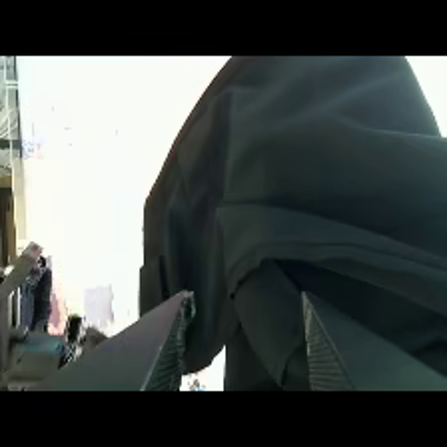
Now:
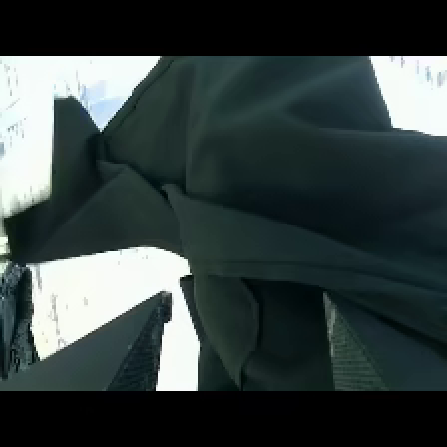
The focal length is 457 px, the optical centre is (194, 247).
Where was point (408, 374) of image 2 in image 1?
on the gripper
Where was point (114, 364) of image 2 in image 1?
on the gripper
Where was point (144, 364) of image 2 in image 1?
on the gripper
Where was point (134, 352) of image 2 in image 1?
on the gripper
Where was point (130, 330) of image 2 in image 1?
on the gripper
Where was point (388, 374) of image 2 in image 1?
on the gripper
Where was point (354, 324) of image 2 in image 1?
on the gripper
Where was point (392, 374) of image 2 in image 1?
on the gripper
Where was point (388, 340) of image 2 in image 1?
on the gripper
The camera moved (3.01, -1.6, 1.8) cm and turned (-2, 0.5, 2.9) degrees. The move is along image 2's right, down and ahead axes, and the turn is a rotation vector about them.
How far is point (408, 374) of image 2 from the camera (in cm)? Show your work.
Match in image 1: it moves with the camera, so can't triangulate
Depth ≈ 10.5 cm
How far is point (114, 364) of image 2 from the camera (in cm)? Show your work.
Match in image 1: it moves with the camera, so can't triangulate
Depth ≈ 11.4 cm
